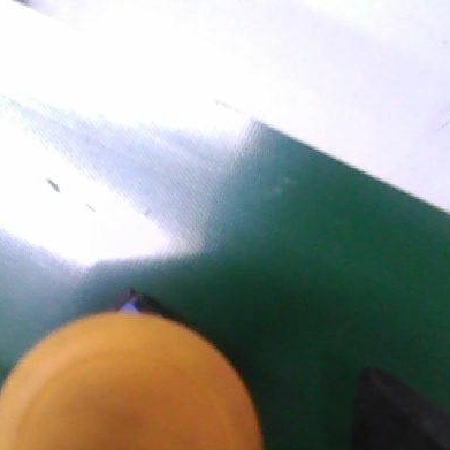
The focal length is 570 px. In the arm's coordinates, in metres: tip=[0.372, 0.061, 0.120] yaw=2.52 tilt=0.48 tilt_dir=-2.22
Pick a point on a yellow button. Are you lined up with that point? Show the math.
Yellow button: at (123, 433)
Spot straight below the gripper: (172, 418)
Gap right in the picture ≈ -0.008 m
Gap up in the picture ≈ 0.001 m
Picture right, in the arm's axes = (cos(yaw), sin(yaw)) = (cos(2.52), sin(2.52)) = (-0.813, 0.582)
Picture up, in the arm's axes = (-sin(yaw), cos(yaw)) = (-0.582, -0.813)
Move = gap right × picture right + gap up × picture up = -0.008 × (-0.813, 0.582) + 0.001 × (-0.582, -0.813) = (0.006, -0.005) m
Goal = tip + move = (0.372, 0.061) + (0.006, -0.005) = (0.378, 0.056) m
Length of the move = √(0.006² + (-0.005)²) = 0.008 m
Lined up (within 0.02 m)? 0.008 < 0.02, so yes
